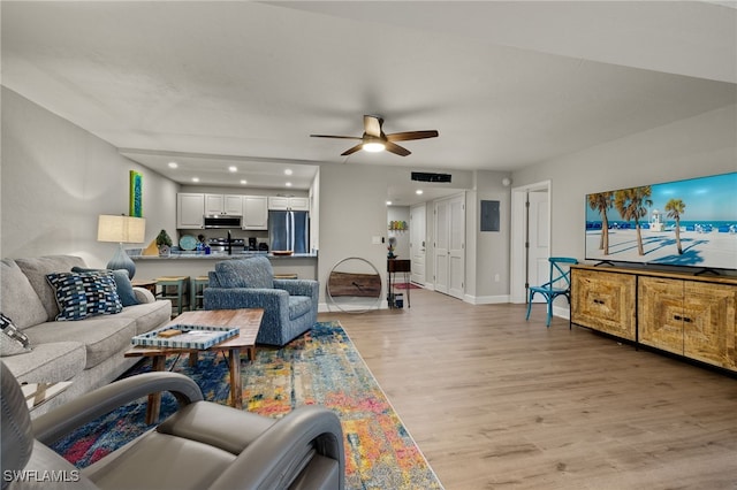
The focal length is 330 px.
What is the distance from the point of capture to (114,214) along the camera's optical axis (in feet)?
14.7

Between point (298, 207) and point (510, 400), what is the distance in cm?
589

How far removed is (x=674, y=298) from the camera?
121 inches

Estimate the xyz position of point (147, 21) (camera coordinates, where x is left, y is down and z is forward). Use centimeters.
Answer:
(129, -131, 192)

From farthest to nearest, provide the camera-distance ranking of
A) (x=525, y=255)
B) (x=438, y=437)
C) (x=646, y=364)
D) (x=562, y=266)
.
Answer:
(x=525, y=255)
(x=562, y=266)
(x=646, y=364)
(x=438, y=437)

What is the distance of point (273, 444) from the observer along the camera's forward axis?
0.78m

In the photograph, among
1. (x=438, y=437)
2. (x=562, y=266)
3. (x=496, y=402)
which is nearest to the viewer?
(x=438, y=437)

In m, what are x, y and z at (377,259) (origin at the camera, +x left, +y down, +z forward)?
(-0.14, 0.24, 5.48)

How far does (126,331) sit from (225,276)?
3.39ft

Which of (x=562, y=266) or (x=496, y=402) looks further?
(x=562, y=266)

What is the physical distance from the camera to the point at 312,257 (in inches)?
207

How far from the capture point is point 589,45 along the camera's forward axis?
1.61 meters

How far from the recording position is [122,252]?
4035mm

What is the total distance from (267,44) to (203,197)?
216 inches

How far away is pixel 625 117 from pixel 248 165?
4892 millimetres

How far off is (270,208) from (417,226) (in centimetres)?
374

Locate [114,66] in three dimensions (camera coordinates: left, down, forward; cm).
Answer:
(187, -132, 242)

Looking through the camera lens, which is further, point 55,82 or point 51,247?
point 51,247

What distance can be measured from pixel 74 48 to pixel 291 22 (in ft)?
5.09

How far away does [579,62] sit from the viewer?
2314 mm

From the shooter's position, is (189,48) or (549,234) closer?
(189,48)

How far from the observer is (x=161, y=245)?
4.71 meters

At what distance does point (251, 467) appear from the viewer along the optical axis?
71 centimetres
